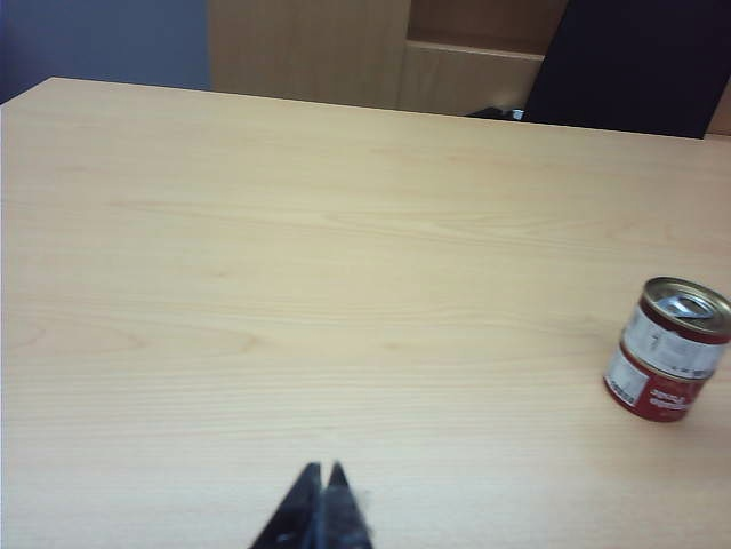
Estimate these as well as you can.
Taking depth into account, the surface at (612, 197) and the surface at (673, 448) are 41.9 centimeters apart.
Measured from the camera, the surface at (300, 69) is 147.2 centimeters away.
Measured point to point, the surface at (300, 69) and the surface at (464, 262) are 119.2 centimeters apart.
